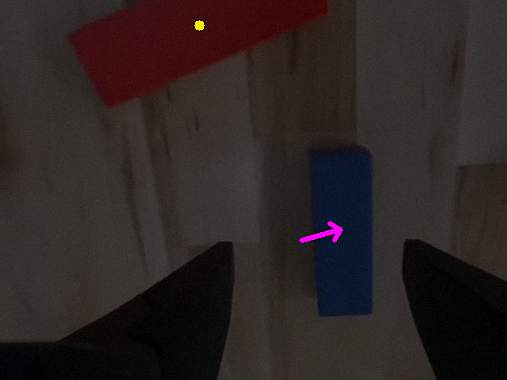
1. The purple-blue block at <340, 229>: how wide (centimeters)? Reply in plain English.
2.5cm wide.
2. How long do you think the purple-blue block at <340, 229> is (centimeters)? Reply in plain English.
Roughly 7.6cm.
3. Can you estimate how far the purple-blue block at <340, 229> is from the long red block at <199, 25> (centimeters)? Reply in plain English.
approx 9.6cm
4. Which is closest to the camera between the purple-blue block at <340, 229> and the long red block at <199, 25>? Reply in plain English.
The long red block, I think.
